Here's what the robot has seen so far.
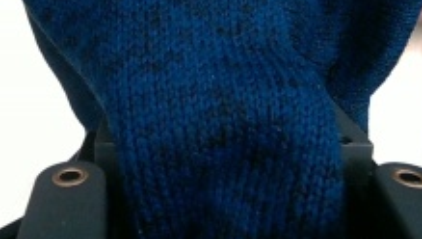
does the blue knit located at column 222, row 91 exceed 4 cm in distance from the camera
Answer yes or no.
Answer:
Yes.
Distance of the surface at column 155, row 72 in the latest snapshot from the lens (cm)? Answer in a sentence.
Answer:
The depth is 7.5 cm.
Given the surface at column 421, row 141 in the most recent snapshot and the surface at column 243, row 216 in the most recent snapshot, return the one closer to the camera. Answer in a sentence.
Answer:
The surface at column 243, row 216 in the most recent snapshot is the nearer one.
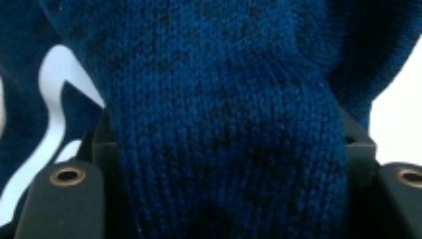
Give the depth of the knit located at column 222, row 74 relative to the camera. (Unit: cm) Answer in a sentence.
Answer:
It's 7.7 cm away.
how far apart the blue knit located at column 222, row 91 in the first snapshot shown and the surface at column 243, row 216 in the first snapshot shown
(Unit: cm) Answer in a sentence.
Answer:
My estimate is 2.1 cm.
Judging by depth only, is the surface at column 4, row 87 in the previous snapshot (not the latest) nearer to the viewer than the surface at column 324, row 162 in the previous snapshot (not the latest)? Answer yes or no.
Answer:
No.
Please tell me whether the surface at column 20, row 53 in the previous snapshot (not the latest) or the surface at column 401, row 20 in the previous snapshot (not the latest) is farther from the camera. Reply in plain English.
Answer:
The surface at column 20, row 53 in the previous snapshot (not the latest).
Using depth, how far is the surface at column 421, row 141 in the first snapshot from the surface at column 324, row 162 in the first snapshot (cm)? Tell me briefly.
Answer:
~38.4 cm
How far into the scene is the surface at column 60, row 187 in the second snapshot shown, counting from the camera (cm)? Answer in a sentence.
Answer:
I'd say 6.9 cm.
